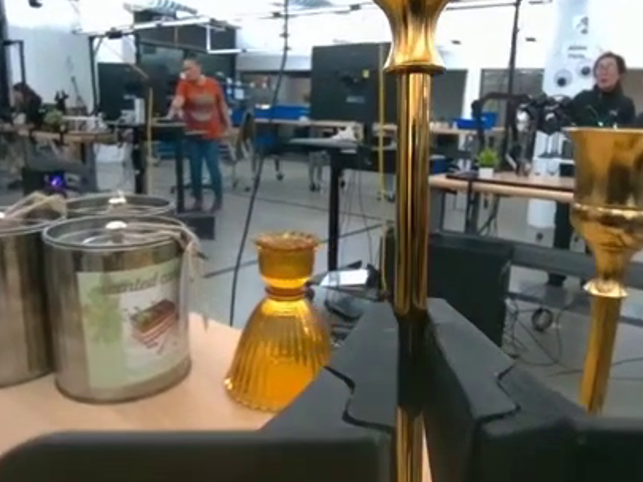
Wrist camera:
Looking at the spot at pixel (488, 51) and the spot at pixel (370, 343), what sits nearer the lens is the spot at pixel (370, 343).
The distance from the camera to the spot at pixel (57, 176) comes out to 16 ft.
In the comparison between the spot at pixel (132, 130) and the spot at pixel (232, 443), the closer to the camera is the spot at pixel (232, 443).
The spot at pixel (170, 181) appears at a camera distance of 18 ft.
